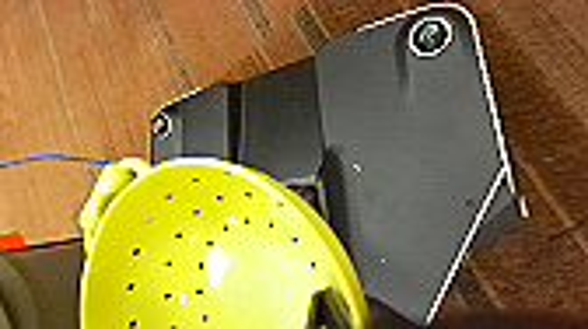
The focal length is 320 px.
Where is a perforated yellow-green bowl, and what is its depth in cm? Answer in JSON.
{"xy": [215, 250], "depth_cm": 15.6}
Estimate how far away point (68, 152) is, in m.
1.353
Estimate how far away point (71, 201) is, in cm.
133.5
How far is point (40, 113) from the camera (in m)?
1.482
